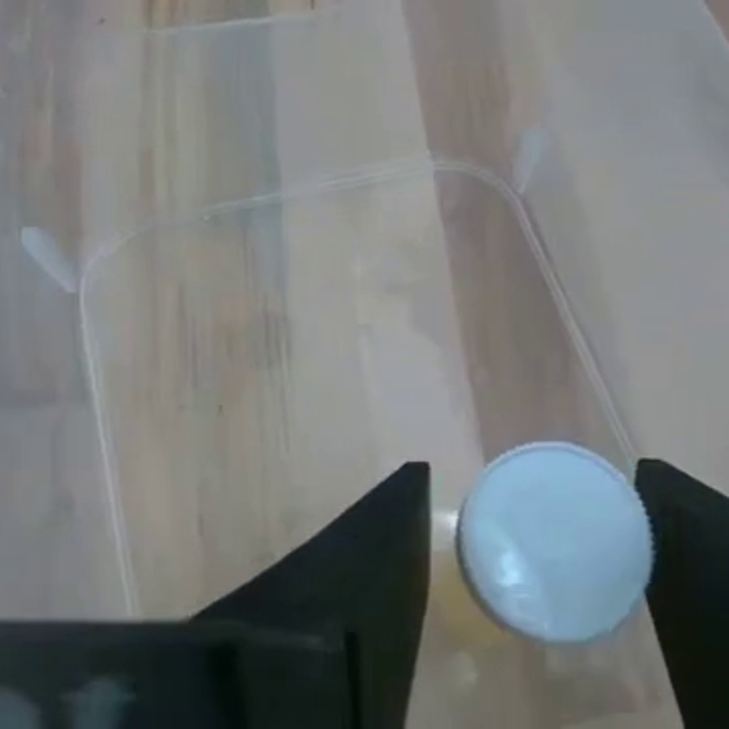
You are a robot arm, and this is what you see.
- the white cap width across: 0.023 m.
- the white cap camera depth: 0.074 m.
